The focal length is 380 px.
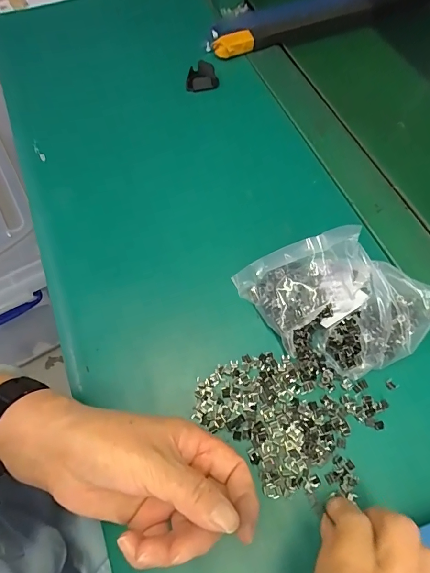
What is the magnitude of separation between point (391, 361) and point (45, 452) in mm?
255

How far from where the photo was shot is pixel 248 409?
11.56 inches

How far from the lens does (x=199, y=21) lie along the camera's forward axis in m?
0.669

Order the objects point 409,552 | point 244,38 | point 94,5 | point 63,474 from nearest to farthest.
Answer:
1. point 409,552
2. point 63,474
3. point 244,38
4. point 94,5

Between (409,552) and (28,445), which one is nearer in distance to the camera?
(409,552)

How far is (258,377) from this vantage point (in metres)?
0.305

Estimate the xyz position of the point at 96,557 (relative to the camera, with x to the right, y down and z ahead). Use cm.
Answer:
(-10.4, 24.0, 34.3)

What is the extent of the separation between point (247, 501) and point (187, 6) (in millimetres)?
729

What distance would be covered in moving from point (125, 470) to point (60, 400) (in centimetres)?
6.7

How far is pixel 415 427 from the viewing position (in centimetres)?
28.7

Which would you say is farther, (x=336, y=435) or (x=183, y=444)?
(x=336, y=435)

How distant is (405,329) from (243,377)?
135 millimetres

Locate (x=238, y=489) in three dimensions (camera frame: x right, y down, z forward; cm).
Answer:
(1.5, 12.5, 23.5)

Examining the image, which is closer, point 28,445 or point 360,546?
point 360,546

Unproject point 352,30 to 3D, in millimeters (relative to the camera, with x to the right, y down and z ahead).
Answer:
(188, -350, 499)

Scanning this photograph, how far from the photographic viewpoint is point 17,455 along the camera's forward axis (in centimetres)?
23.7

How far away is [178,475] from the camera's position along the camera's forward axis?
216 millimetres

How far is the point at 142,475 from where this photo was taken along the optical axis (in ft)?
0.704

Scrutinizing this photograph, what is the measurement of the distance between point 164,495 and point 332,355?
166 millimetres

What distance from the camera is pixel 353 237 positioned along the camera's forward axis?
10.30 inches

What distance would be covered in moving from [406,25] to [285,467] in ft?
2.011

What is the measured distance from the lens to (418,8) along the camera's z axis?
1.677 feet

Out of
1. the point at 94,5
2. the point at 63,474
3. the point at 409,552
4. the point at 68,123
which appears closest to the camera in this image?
the point at 409,552
